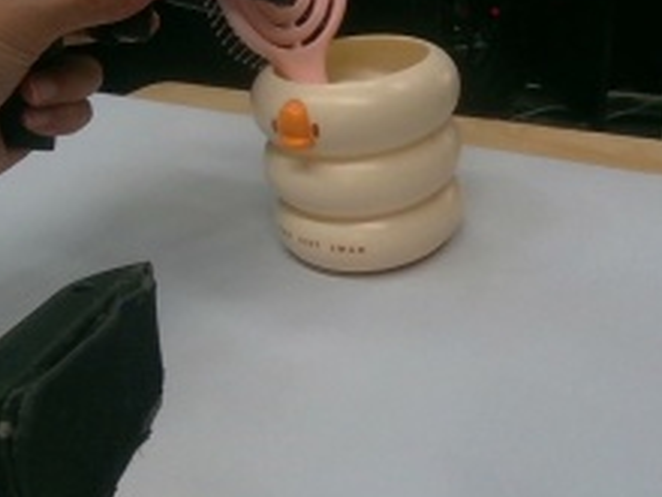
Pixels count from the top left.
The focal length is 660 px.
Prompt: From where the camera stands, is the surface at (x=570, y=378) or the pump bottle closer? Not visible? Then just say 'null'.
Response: null

